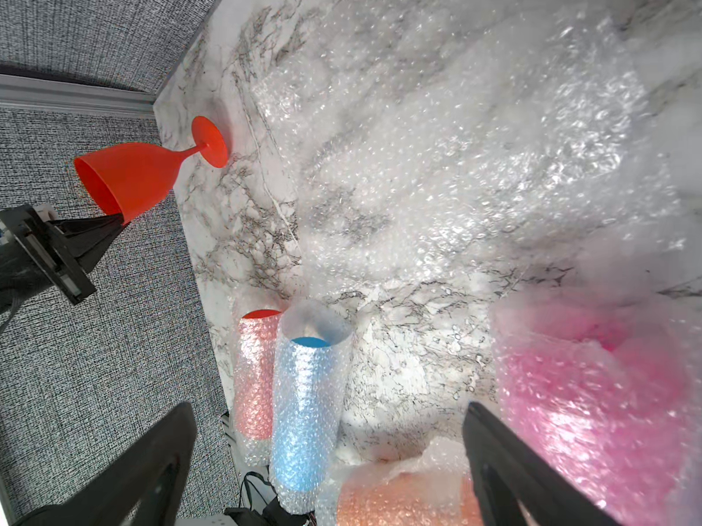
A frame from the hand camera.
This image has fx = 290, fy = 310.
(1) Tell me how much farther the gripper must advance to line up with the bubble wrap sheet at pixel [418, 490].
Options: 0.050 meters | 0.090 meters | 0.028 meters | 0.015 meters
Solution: 0.090 meters
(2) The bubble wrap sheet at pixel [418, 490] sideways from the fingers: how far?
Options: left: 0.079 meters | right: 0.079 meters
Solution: right: 0.079 meters
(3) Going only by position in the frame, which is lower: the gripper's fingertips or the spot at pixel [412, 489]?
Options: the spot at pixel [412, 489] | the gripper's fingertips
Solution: the spot at pixel [412, 489]
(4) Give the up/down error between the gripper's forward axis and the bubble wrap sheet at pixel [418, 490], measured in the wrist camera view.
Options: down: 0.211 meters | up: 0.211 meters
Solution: down: 0.211 meters
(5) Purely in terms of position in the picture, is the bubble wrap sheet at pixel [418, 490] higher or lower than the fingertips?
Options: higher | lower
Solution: lower
